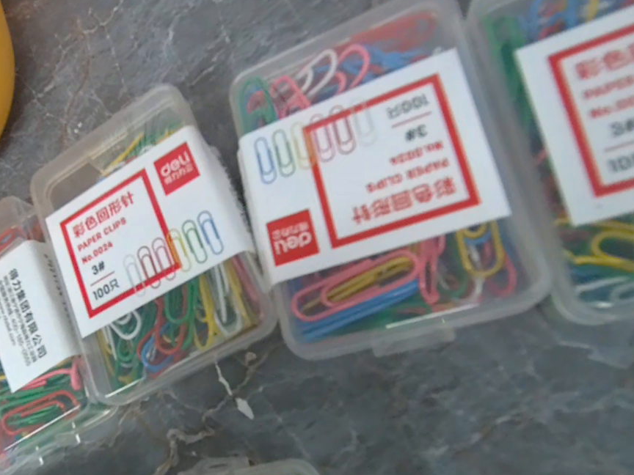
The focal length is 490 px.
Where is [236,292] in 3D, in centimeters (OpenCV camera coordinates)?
(-1.9, 1.2, 11.8)

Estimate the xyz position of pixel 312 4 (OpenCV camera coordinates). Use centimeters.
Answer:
(-0.4, -6.2, 16.0)

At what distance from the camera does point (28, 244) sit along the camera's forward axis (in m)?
0.125

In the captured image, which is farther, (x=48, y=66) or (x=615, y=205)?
(x=48, y=66)

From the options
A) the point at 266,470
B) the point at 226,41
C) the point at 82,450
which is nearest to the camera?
the point at 266,470

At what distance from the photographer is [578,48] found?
12.0 cm

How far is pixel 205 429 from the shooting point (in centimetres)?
13.2

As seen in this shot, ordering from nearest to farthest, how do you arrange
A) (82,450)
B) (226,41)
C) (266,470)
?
(266,470) < (82,450) < (226,41)

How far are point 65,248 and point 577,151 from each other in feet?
0.374

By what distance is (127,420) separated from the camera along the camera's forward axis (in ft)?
0.442

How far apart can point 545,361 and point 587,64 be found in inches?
2.26

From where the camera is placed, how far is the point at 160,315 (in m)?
0.118

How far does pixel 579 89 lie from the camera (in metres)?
0.118

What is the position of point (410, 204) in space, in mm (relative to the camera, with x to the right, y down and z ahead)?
(17, -5, 115)

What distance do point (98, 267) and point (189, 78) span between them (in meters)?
0.068

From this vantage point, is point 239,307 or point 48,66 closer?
point 239,307

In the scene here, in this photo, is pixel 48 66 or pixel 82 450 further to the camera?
pixel 48 66

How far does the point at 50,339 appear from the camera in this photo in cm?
11.6

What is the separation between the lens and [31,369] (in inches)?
4.53

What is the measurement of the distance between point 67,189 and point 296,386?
0.266 ft

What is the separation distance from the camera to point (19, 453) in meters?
0.113

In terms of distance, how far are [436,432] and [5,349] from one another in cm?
11.4

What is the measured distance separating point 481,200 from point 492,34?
3.5 cm
